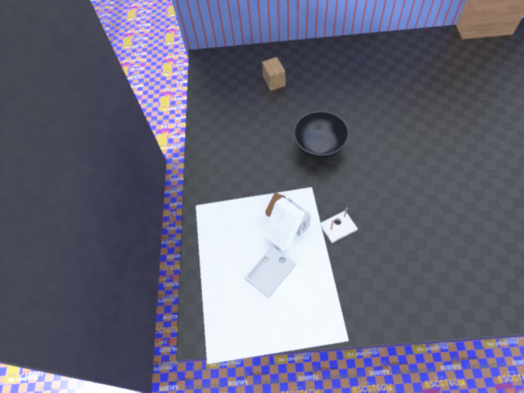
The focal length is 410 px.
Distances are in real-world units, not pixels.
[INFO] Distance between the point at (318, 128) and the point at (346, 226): 13.3 inches
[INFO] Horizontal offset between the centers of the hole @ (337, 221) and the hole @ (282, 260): 7.3 inches
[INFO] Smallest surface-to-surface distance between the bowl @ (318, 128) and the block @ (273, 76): 7.4 inches
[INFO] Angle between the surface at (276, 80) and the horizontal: 90°
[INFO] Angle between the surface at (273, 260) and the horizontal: 1°
